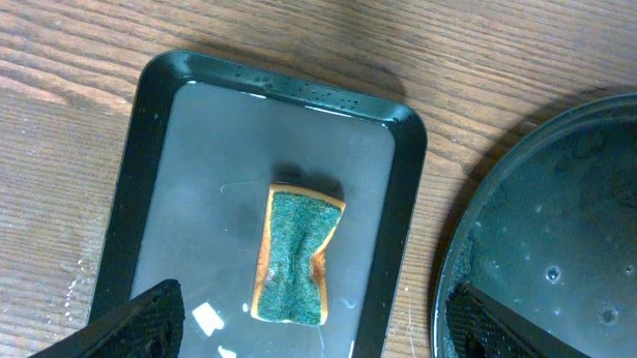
Pixel (431,117) is how far from the camera?
A. 27 centimetres
B. 18 centimetres
C. 39 centimetres
-> A. 27 centimetres
please estimate depth for the wet rectangular black tray at (138,171)
A. 14 centimetres
B. 36 centimetres
C. 22 centimetres
D. 57 centimetres
-> C. 22 centimetres
Who's farther from the camera here, pixel (165,308) or pixel (601,112)?
A. pixel (165,308)
B. pixel (601,112)
-> B. pixel (601,112)
In the actual world, the wet rectangular black tray at (138,171) is how far from pixel (211,238)?
A. 14 centimetres
B. 3 centimetres
C. 30 centimetres
D. 7 centimetres
-> D. 7 centimetres
At what distance from the camera does pixel (504,160) appear?
A. 26 centimetres
B. 15 centimetres
-> A. 26 centimetres
Camera-to-pixel (368,191) range?
A. 26 centimetres
B. 18 centimetres
-> A. 26 centimetres
